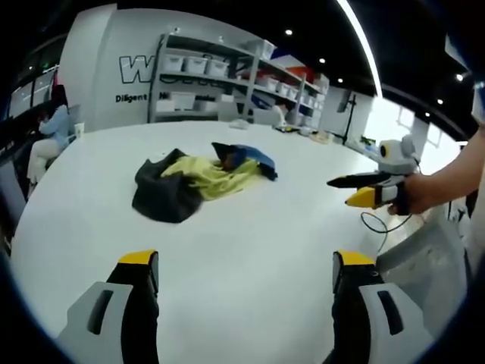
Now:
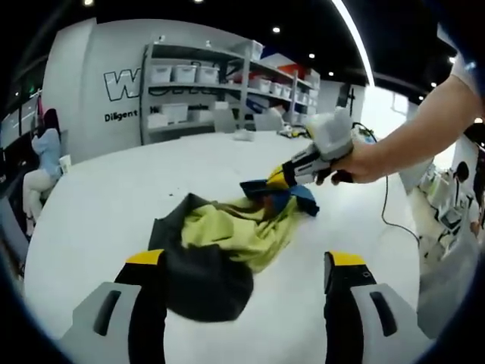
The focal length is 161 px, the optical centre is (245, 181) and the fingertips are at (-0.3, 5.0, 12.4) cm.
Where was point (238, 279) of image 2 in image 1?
[189, 196]
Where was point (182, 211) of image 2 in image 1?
[167, 159]
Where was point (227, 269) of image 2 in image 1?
[184, 188]
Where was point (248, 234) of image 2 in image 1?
[203, 167]
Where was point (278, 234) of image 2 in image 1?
[232, 179]
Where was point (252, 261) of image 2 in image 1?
[205, 190]
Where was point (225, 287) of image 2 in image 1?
[178, 198]
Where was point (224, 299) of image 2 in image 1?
[174, 206]
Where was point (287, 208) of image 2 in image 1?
[247, 167]
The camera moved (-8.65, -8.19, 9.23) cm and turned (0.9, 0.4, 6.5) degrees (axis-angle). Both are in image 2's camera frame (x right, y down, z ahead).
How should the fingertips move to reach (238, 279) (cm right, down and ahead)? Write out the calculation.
Match in image 1: (189, 196)
Lens distortion: too large to triangulate
Depth by eye ≈ 17.7 cm
Right of the camera ≈ -0.9 cm
Down from the camera ≈ 12.5 cm
From the fingertips = (right, down, depth) - fingertips = (-0.9, 12.5, 17.7) - (-0.3, 5.0, 12.4) = (-0.6, 7.5, 5.3) cm
Is that point where the fingertips would close? no
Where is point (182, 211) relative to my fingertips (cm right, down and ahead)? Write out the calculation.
Match in image 1: (167, 159)
Lens distortion: too large to triangulate
Depth by eye ≈ 27.5 cm
Right of the camera ≈ -11.6 cm
Down from the camera ≈ 5.5 cm
From the fingertips = (right, down, depth) - fingertips = (-11.6, 5.5, 27.5) - (-0.3, 5.0, 12.4) = (-11.3, 0.5, 15.1) cm
Is that point where the fingertips would close? no
